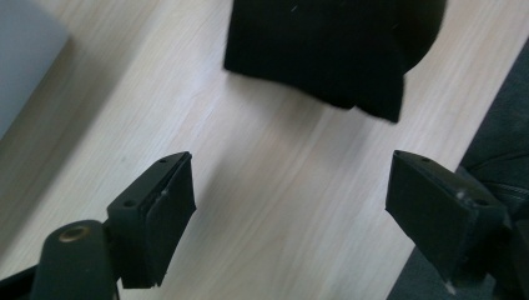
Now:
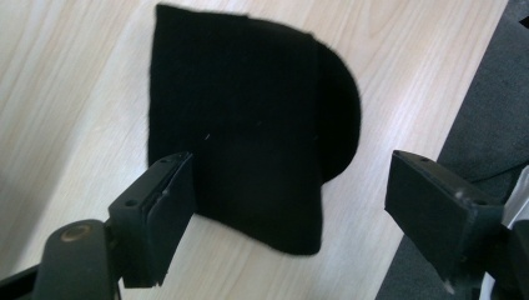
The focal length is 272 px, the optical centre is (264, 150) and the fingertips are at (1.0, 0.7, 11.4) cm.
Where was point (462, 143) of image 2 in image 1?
[507, 113]
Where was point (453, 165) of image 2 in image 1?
[494, 139]
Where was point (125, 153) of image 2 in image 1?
[200, 40]
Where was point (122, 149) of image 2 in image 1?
[197, 36]
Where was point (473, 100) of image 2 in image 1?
[523, 69]
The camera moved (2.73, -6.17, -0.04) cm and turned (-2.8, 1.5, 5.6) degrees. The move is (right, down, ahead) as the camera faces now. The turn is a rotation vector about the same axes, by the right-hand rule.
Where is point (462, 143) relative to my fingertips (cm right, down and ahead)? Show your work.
Same point in image 1: (507, 113)
Lens distortion: small
Without the rotation = (507, 113) rotated by (2.8, -1.5, -5.6) degrees = (491, 77)
Disparity in y = 77 - 143 = -66 px
Pixels from centre = 77 - 150 = -73 px
Depth = (focal length * move down - pixels from centre * move ahead) / disparity = (272 * (-6.17) - (-73) * (-0.04)) / (-66) = (-1678.24 - 2.92) / (-66) = -1681.16 / (-66) = 25.5 cm
Right of the camera = (x - centre x) * depth / focal length = (462 - 264) * 25.5 / 272 = 18.6 cm
Down from the camera = (y - centre y) * depth / focal length = (143 - 150) * 25.5 / 272 = -0.7 cm
From the fingertips = (right, down, depth) - fingertips = (18.6, -0.7, 25.5) - (1.0, 0.7, 11.4) = (17.6, -1.4, 14.1) cm
If I closed now, would that point be between the fingertips? no
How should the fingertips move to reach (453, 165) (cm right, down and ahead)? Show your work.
Same point in image 1: (494, 139)
Lens distortion: small
Without the rotation = (494, 139) rotated by (2.8, -1.5, -5.6) degrees = (480, 104)
Disparity in y = 104 - 165 = -61 px
Pixels from centre = 104 - 150 = -46 px
Depth = (focal length * move down - pixels from centre * move ahead) / disparity = (272 * (-6.17) - (-46) * (-0.04)) / (-61) = (-1678.24 - 1.84) / (-61) = -1680.08 / (-61) = 27.5 cm
Right of the camera ~ 19.3 cm
Down from the camera ~ 1.6 cm
From the fingertips = (right, down, depth) - fingertips = (19.3, 1.6, 27.5) - (1.0, 0.7, 11.4) = (18.3, 0.9, 16.1) cm
If I closed now, would that point be between the fingertips? no
